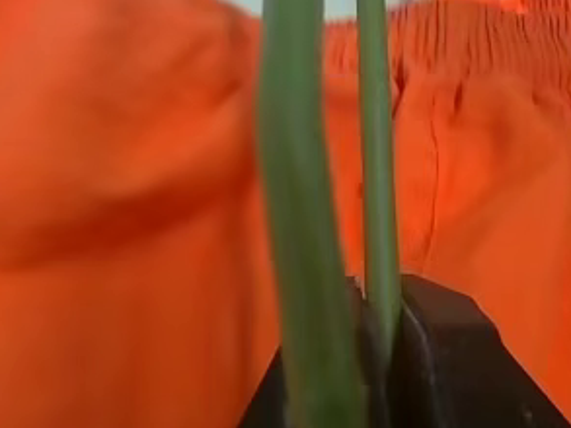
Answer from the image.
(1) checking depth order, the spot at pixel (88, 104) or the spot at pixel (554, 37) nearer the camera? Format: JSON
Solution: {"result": "spot at pixel (88, 104)"}
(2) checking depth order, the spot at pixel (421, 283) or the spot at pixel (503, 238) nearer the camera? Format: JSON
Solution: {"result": "spot at pixel (421, 283)"}
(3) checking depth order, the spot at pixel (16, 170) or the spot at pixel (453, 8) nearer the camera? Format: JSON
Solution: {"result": "spot at pixel (16, 170)"}
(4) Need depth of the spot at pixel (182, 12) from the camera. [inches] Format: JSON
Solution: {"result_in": 7.4}
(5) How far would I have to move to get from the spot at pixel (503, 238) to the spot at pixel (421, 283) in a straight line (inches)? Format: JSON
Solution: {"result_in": 3.5}
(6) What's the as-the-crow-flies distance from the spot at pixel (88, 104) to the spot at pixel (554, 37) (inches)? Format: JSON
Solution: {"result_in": 4.8}
